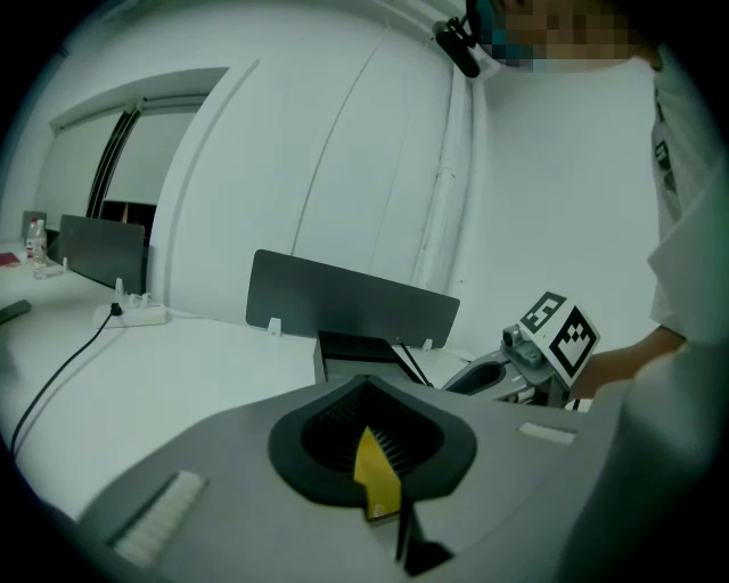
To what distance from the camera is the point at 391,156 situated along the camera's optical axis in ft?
2.048

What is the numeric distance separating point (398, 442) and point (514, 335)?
19.0cm

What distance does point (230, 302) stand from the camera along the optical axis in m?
0.532

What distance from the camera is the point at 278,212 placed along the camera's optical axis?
536mm

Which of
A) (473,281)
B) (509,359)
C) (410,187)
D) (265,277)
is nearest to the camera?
(509,359)

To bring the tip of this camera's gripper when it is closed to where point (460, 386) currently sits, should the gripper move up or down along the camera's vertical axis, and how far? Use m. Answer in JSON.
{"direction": "down", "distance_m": 0.072}

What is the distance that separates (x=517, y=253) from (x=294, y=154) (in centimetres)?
107.2

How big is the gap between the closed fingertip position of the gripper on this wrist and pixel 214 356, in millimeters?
415

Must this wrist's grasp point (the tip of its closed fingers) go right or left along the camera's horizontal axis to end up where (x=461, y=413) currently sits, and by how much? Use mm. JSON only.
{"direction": "right", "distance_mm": 29}

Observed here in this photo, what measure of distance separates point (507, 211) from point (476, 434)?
1.120 meters

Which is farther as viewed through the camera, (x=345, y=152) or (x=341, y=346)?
(x=345, y=152)

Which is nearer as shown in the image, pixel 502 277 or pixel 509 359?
pixel 509 359

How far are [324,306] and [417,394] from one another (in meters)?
0.483

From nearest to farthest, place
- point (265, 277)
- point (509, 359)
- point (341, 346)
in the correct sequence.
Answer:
point (509, 359)
point (341, 346)
point (265, 277)

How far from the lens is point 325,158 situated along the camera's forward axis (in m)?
0.547

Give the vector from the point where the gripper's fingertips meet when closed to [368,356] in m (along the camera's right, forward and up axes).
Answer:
(0.001, 0.281, -0.105)

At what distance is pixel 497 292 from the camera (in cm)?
74.3

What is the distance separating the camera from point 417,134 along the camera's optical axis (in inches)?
25.19

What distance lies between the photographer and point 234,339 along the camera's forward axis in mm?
398

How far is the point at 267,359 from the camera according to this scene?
1.231ft

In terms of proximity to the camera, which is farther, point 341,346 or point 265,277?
point 265,277

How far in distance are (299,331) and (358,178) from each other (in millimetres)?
610

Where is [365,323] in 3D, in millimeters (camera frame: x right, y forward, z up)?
(1, 593, -117)

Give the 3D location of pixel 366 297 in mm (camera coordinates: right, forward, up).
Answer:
(5, 571, -24)

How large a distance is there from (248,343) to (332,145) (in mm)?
747

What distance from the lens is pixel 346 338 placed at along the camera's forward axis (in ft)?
1.473

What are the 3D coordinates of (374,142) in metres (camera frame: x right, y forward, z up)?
(0.039, 0.589, 0.620)
